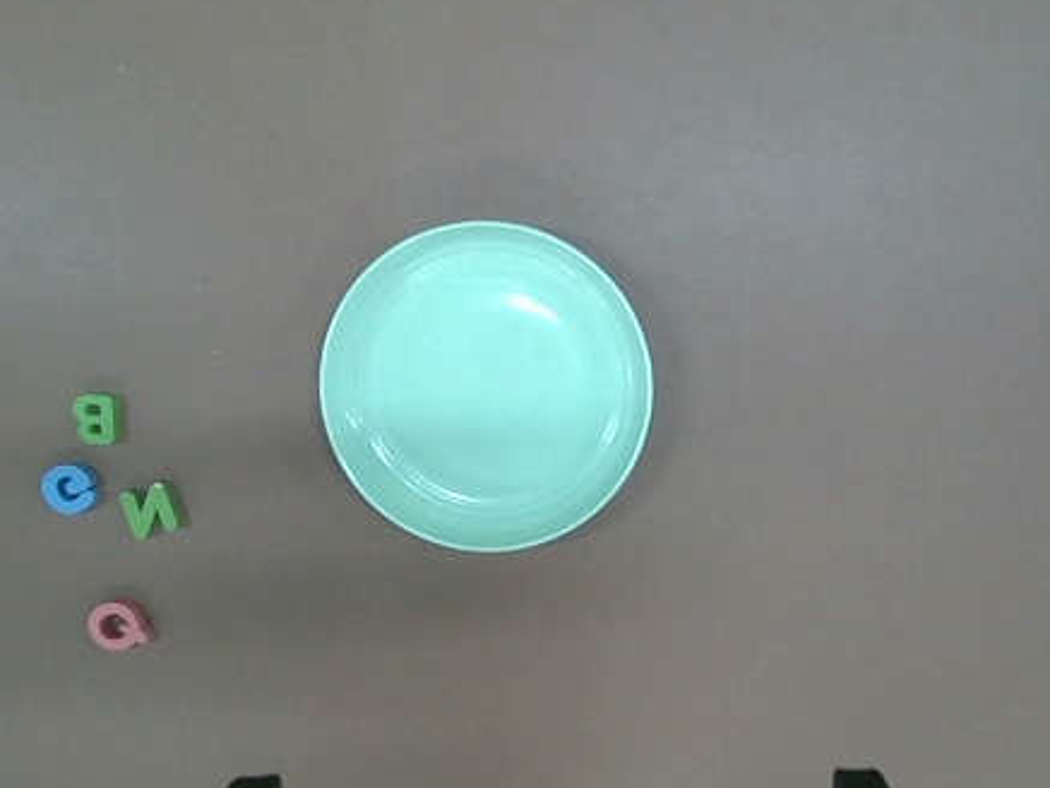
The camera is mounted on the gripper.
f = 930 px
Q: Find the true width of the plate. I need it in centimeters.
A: 19.8 centimeters
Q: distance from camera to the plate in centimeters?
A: 57.4 centimeters
